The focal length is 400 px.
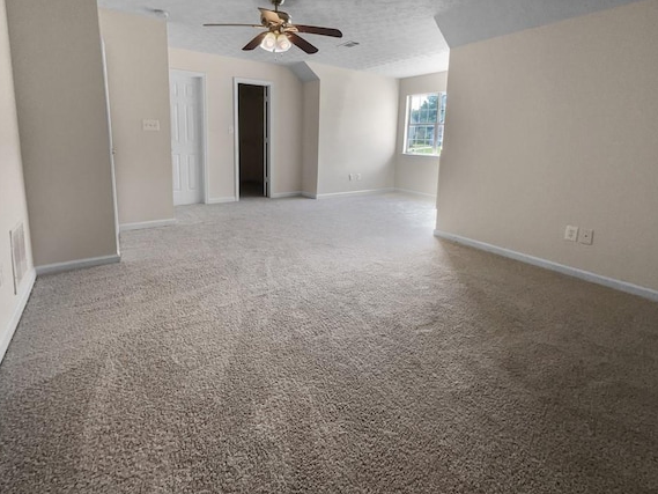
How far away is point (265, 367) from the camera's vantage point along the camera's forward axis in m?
2.00

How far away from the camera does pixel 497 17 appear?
11.7 feet

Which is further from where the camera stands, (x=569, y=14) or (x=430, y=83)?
(x=430, y=83)

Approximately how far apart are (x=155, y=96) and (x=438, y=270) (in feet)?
12.2

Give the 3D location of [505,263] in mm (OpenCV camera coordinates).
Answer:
(1687, 152, 3801)

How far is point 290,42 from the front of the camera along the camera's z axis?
3.97 m

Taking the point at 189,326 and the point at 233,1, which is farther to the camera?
the point at 233,1

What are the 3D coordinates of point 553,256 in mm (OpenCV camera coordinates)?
(2030, 82, 3598)

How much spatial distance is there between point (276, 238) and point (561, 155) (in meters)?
2.89

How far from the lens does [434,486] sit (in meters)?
1.33

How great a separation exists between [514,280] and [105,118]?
11.8 ft

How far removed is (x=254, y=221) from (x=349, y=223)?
1256mm

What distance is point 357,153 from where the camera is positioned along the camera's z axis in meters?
7.69

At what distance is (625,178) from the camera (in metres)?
3.04

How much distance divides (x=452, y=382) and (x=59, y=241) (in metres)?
3.13

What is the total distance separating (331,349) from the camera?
218 cm

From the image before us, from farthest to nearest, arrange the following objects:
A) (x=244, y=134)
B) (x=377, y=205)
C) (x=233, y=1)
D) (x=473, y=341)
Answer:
(x=244, y=134)
(x=377, y=205)
(x=233, y=1)
(x=473, y=341)

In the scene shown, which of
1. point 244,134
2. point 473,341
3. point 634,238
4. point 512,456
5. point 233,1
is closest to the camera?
point 512,456

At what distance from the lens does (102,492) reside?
4.24ft

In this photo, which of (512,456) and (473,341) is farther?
(473,341)

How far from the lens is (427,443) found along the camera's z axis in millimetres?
1518

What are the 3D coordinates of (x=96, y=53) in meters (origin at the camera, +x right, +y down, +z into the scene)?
(-1.80, -1.50, 3.13)

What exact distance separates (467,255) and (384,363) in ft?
7.66
